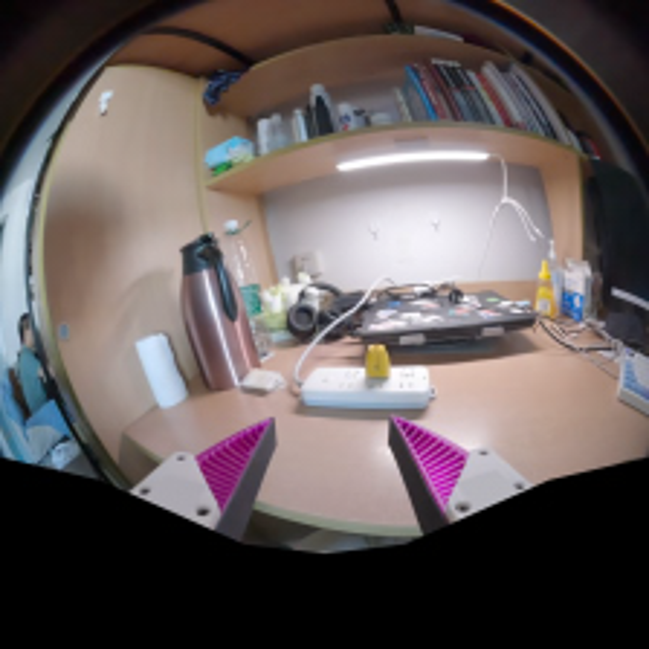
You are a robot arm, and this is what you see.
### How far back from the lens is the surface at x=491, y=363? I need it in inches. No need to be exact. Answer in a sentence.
From the lens, the surface at x=491, y=363 is about 14 inches away.

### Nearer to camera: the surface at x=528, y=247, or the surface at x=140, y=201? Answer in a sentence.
Of the surface at x=140, y=201 and the surface at x=528, y=247, the one nearer the lens is the surface at x=140, y=201.

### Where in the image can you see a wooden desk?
x=320, y=430

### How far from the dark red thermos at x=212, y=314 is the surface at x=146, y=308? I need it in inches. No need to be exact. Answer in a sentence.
The vector from the surface at x=146, y=308 to the dark red thermos at x=212, y=314 has a length of 6 inches.

